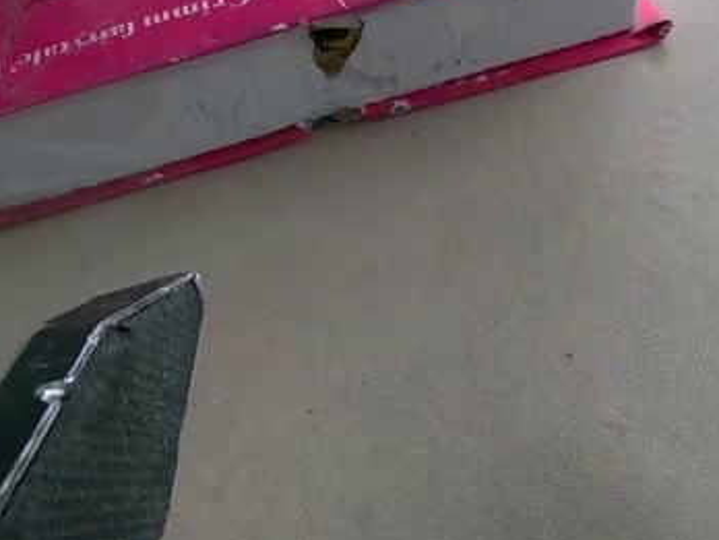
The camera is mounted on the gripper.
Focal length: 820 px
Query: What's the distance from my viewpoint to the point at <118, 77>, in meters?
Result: 0.147 meters
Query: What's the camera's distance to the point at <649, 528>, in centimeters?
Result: 11.3 centimeters
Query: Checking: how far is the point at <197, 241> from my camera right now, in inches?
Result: 6.3 inches
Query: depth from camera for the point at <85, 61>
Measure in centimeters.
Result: 15.2 centimeters
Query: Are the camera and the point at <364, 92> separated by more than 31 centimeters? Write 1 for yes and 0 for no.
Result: 0
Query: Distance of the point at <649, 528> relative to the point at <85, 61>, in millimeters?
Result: 124 millimeters
